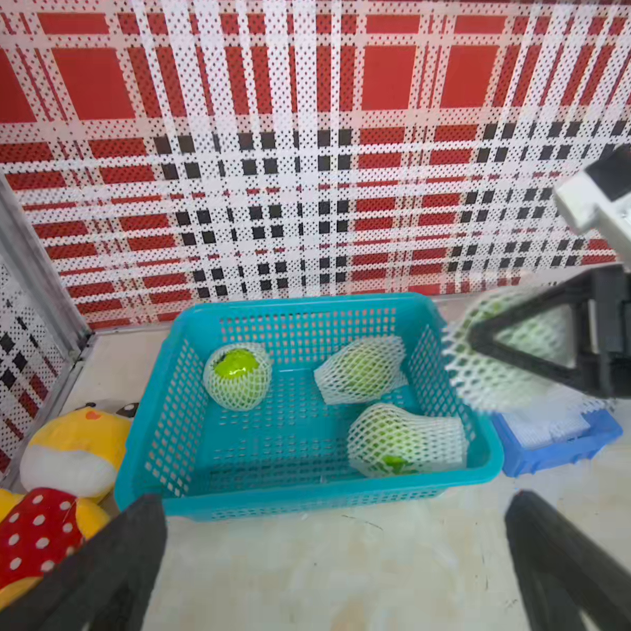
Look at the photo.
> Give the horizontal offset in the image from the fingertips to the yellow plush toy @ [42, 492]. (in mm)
Probably 280 millimeters to the left.
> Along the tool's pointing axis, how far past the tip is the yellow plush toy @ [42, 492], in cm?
The yellow plush toy @ [42, 492] is 17 centimeters ahead.
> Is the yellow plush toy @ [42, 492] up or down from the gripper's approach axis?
To aim directly at the yellow plush toy @ [42, 492], the end effector must shift, in its own frame, down.
